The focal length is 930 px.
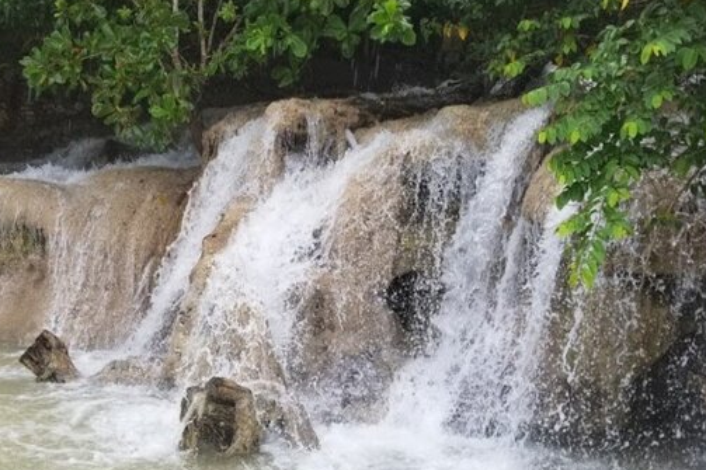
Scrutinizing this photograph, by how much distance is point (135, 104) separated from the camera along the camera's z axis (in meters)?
9.24

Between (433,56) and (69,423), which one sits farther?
(433,56)

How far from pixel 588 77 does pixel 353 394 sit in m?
3.29

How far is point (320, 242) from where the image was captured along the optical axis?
7.16 metres

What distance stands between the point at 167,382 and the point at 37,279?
323cm

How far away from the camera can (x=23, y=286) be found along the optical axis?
30.6 ft

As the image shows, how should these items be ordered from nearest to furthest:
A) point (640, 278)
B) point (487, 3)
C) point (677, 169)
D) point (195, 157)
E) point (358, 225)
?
1. point (677, 169)
2. point (640, 278)
3. point (358, 225)
4. point (487, 3)
5. point (195, 157)

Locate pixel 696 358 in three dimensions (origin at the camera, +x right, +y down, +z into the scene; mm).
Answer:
(2155, 776, 5886)

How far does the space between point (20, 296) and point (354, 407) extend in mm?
4459

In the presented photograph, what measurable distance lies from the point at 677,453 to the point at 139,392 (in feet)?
12.3

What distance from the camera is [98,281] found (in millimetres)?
9085

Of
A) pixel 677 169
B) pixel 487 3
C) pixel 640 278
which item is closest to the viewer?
pixel 677 169

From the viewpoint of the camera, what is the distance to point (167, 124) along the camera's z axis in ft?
29.0

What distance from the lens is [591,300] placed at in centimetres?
584

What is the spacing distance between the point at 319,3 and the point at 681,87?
10.9ft

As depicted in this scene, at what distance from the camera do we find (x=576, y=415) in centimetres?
594

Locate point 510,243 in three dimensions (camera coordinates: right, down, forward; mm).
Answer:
(1099, 60, 6539)

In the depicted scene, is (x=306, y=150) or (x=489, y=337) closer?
(x=489, y=337)

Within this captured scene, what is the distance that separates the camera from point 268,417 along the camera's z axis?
5847 mm

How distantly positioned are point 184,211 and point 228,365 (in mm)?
2762

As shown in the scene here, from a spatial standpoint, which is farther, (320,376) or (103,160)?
(103,160)

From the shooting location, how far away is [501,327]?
6.40 meters

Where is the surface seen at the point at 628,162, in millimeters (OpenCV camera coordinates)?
(1193, -316, 4091)
